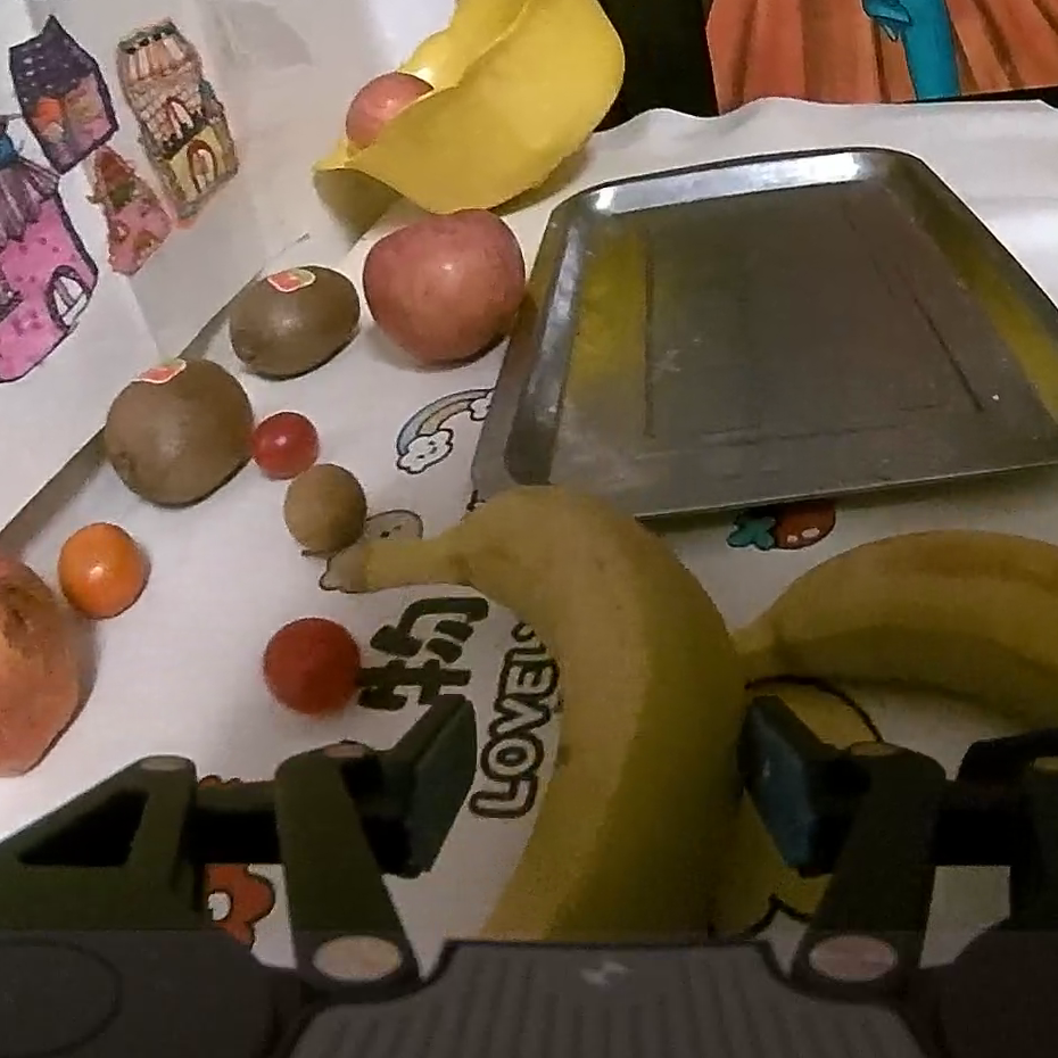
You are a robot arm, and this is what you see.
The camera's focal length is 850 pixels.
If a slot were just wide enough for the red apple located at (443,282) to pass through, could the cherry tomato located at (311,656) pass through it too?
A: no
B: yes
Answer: B: yes
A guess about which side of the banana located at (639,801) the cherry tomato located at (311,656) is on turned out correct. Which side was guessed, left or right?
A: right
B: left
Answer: B: left
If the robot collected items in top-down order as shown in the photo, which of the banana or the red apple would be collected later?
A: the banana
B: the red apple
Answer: A: the banana
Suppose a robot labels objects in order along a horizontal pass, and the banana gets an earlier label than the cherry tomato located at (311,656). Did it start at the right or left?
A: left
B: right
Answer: B: right
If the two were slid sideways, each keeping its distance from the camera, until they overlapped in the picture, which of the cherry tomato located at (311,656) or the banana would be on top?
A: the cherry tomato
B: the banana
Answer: B: the banana
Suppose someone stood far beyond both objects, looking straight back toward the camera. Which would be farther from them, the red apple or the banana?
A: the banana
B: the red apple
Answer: A: the banana
